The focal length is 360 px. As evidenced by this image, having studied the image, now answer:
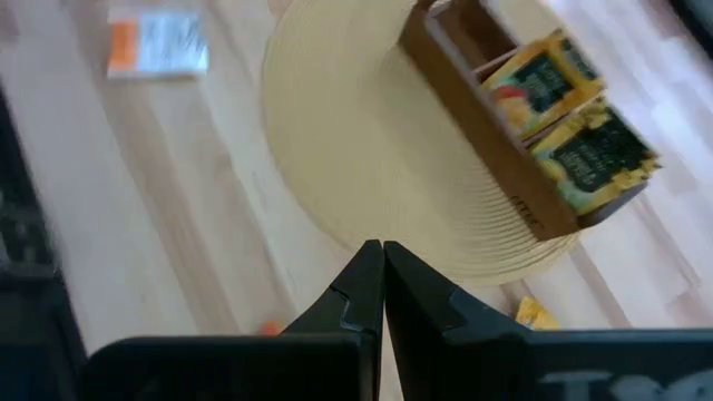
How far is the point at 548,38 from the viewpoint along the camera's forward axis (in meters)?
0.307

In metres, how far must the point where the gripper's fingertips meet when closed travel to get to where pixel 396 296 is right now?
0.020

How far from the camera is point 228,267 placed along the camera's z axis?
0.920 ft

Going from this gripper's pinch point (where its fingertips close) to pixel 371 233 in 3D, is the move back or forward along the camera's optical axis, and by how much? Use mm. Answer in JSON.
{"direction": "forward", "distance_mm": 200}

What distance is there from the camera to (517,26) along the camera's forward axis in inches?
16.04

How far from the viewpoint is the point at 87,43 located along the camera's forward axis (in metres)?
0.309

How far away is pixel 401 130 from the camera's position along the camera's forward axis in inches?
13.46

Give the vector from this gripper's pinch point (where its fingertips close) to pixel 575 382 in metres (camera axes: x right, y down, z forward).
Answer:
(0.012, 0.000, -0.072)

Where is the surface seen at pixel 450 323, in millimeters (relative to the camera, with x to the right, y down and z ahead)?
(16, 21, 62)

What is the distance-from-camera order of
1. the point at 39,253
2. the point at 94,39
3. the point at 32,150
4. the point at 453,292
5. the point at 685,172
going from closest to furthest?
1. the point at 453,292
2. the point at 39,253
3. the point at 32,150
4. the point at 94,39
5. the point at 685,172

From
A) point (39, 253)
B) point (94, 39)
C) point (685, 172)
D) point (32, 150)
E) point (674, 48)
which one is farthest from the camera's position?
point (674, 48)

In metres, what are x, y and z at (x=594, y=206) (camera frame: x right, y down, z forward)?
(0.184, 0.005, 0.278)

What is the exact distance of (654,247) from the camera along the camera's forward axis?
360mm

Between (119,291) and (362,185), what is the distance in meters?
0.203

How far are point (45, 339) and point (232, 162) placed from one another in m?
0.177

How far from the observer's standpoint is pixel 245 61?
0.332m

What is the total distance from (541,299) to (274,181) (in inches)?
10.11

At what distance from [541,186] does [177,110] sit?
0.312m

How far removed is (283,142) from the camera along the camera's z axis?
0.317 meters

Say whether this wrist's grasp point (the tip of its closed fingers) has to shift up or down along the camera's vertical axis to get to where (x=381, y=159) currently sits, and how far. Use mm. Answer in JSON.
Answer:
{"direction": "up", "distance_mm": 55}

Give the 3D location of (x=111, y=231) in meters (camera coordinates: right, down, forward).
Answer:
(-0.184, 0.023, 0.272)

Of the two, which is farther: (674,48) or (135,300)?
(674,48)

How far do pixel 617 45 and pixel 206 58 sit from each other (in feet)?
1.521

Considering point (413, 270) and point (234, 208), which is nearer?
point (413, 270)

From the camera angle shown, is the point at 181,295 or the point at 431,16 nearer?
the point at 181,295

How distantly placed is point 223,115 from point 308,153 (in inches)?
3.14

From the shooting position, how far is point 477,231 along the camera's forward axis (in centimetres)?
32.8
